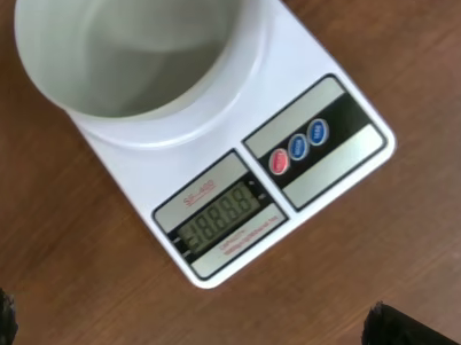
fingertip line-up move for the blue MODE button @ (318, 132) - right 74 mm / up 5 mm
required lateral move for the scale @ (224, 189) - right
forward fingertip travel left to the blue MODE button @ (318, 132) - 144 mm
